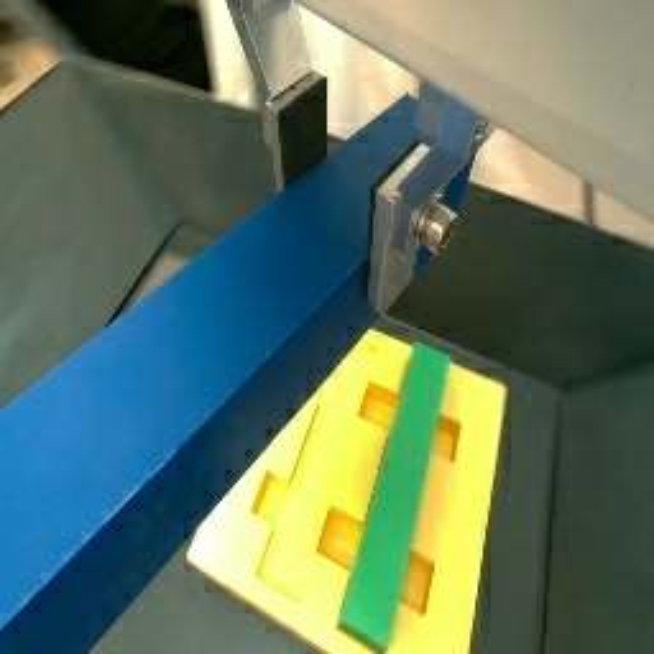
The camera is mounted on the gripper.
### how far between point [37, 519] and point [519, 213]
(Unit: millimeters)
About 409 millimeters apart.

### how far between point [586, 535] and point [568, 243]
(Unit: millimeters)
About 203 millimeters apart.

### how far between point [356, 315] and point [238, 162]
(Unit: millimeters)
About 396 millimeters apart.

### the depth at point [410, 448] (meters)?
The camera is 0.346 meters from point [410, 448].

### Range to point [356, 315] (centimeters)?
14.4 centimeters, roughly.

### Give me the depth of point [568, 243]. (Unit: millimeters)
Maybe 378 millimeters.

